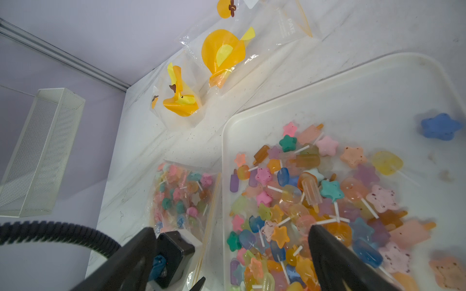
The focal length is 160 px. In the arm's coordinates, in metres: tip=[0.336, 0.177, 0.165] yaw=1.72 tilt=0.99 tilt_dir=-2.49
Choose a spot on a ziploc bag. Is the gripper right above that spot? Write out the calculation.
Ziploc bag: pixel (227, 46)
Going straight down, the gripper lands at: (294, 222)
Offset right in the image ≈ -0.079 m
Offset up in the image ≈ 0.279 m
Image right, in the arm's axes = (cos(yaw), sin(yaw)) = (cos(1.72), sin(1.72)) = (-0.149, 0.989)
Image up, in the arm's axes = (-sin(yaw), cos(yaw)) = (-0.989, -0.149)
Move = offset right · image right + offset up · image up = -0.079 · (-0.149, 0.989) + 0.279 · (-0.989, -0.149) = (-0.264, -0.120) m
Target = tip + move = (0.336, 0.177) + (-0.264, -0.120) = (0.072, 0.057) m
Length of the move = √((-0.264)² + (-0.120)²) = 0.290 m
Lined up (within 0.02 m)? 0.290 ≥ 0.02, so no
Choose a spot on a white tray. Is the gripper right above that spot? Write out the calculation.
White tray: pixel (371, 104)
Going straight down, the gripper lands at: (294, 222)
Offset right in the image ≈ 0.098 m
Offset up in the image ≈ 0.119 m
Image right, in the arm's axes = (cos(yaw), sin(yaw)) = (cos(1.72), sin(1.72)) = (-0.149, 0.989)
Image up, in the arm's axes = (-sin(yaw), cos(yaw)) = (-0.989, -0.149)
Move = offset right · image right + offset up · image up = 0.098 · (-0.149, 0.989) + 0.119 · (-0.989, -0.149) = (-0.132, 0.079) m
Target = tip + move = (0.336, 0.177) + (-0.132, 0.079) = (0.204, 0.256) m
Length of the move = √((-0.132)² + 0.079²) = 0.154 m
Lined up (within 0.02 m)? 0.154 ≥ 0.02, so no
